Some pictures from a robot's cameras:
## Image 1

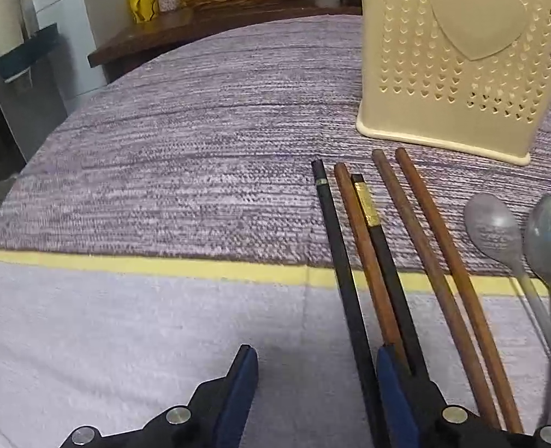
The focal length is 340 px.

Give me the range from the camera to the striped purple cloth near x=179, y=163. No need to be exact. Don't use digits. Twenty-two centimetres
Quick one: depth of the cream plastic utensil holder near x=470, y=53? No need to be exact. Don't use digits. Fifteen centimetres
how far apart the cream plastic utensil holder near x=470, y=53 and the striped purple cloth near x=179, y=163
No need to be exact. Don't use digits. Twenty centimetres
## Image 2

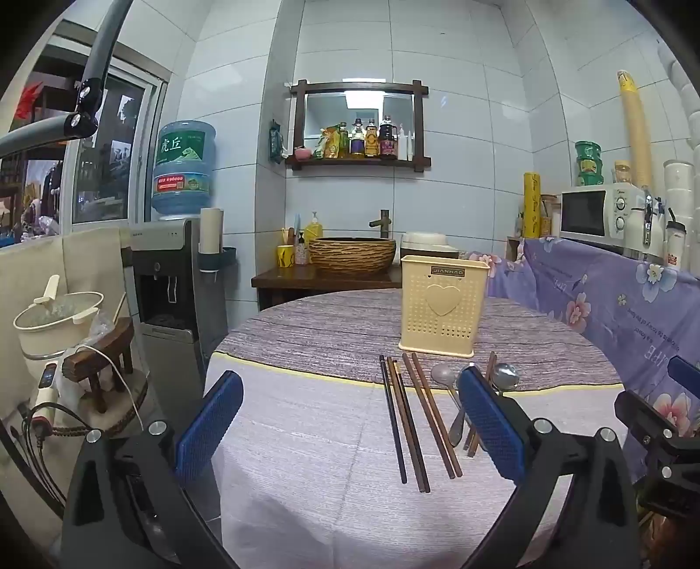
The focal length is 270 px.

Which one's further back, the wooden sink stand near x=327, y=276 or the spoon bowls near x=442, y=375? The wooden sink stand
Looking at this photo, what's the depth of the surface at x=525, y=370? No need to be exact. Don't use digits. Thirty-six centimetres
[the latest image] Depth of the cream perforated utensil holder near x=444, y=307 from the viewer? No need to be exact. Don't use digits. Forty-one centimetres
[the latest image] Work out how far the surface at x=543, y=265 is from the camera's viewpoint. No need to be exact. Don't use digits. One hundred centimetres
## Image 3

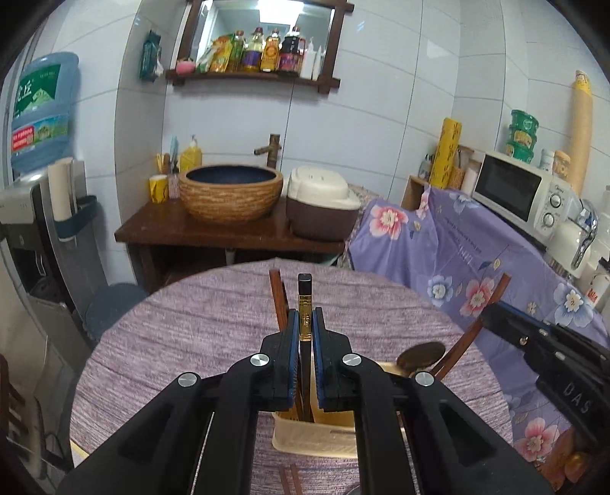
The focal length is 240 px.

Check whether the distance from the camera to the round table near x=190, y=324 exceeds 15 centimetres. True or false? True
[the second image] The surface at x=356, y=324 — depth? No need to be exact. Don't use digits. Fifty-six centimetres
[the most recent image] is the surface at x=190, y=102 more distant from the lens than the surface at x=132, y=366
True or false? True
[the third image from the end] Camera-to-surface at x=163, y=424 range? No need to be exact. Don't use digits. Seven centimetres
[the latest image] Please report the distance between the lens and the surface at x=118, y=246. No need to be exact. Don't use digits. Sixty-eight centimetres
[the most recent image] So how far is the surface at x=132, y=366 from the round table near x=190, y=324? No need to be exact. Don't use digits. Fourteen centimetres
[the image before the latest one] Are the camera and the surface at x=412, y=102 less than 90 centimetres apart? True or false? False
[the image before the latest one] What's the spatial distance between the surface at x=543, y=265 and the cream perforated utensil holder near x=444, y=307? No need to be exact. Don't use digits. Ninety-six centimetres
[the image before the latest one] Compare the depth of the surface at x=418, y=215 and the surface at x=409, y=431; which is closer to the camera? The surface at x=409, y=431
